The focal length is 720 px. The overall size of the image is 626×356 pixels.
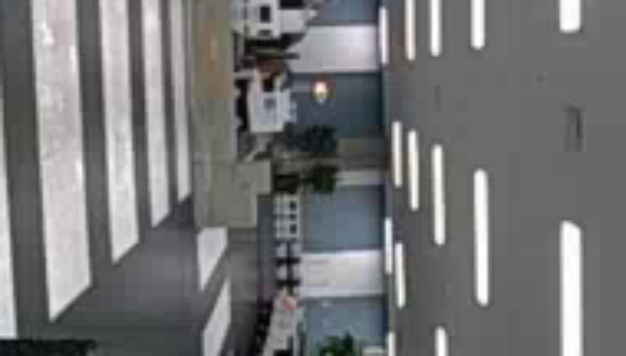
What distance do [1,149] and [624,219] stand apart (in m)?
2.870

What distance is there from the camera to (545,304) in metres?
5.007

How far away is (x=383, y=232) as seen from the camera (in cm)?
1658.1

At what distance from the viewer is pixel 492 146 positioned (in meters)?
6.362

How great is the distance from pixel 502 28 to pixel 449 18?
8.049 ft

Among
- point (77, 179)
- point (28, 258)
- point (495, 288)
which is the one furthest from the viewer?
point (495, 288)

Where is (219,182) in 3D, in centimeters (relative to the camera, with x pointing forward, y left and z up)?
(706.8, 88.9, -3.6)

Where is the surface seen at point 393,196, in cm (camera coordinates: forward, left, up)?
(1459.4, -167.8, -35.4)

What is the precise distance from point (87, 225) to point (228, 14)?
435.6cm

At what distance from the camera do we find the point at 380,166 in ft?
53.246

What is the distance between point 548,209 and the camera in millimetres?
4822

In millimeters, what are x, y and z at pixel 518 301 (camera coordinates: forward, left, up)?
(5748, -1675, -997)

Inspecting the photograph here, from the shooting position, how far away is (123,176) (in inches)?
176.10

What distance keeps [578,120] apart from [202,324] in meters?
4.422

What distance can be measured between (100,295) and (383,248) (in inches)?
510.72

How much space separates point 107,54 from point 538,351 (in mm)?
3635

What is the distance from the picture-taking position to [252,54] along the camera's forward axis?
425.92 inches

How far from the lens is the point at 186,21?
666.5 centimetres

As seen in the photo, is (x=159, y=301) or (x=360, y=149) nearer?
(x=159, y=301)

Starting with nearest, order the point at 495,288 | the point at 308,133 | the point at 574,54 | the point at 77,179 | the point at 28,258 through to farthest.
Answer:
the point at 28,258
the point at 77,179
the point at 574,54
the point at 495,288
the point at 308,133

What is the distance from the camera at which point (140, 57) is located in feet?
16.002

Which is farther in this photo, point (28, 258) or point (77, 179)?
point (77, 179)
